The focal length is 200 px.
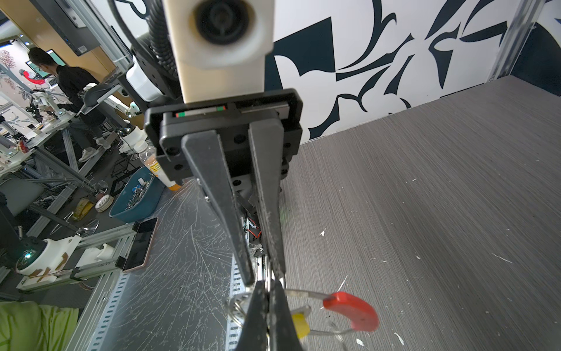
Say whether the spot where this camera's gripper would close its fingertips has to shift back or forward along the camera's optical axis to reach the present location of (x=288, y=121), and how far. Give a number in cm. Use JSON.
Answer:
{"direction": "forward", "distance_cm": 5.2}

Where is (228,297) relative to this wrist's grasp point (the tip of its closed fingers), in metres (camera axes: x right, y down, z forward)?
(-0.085, 0.198, 0.339)

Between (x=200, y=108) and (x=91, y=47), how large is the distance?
664 mm

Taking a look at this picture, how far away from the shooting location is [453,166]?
0.45m

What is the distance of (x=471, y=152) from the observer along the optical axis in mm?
457

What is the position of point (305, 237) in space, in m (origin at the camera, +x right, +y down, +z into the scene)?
(0.090, 0.134, 0.464)

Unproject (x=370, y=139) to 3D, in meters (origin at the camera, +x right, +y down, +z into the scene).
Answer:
(0.310, -0.108, 0.588)

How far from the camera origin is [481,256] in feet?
1.10

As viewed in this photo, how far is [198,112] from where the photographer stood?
4.78 inches

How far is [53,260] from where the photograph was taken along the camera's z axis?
0.65m

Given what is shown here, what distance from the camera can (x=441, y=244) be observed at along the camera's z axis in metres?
0.37

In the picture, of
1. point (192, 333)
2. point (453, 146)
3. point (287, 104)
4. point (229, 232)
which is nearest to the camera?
point (229, 232)

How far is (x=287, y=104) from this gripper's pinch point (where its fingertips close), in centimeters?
10.7

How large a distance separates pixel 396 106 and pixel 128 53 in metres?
0.84

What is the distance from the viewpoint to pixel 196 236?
1.884 ft

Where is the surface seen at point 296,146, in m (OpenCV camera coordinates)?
(0.024, -0.024, 0.164)

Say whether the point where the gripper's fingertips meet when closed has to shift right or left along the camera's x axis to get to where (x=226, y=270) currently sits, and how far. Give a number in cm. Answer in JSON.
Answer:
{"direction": "left", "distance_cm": 9.8}

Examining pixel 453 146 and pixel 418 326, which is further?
pixel 453 146

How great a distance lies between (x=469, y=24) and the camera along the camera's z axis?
1.742 feet

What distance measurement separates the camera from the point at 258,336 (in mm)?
62

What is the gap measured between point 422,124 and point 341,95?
0.796 feet

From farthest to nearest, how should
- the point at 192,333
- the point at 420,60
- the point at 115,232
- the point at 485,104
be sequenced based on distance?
the point at 115,232
the point at 420,60
the point at 485,104
the point at 192,333

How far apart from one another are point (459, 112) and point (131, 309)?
1.00 meters

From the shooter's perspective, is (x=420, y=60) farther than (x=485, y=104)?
Yes

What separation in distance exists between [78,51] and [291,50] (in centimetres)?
53.0

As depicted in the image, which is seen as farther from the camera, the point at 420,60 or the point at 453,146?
the point at 420,60

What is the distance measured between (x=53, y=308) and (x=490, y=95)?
5.162 ft
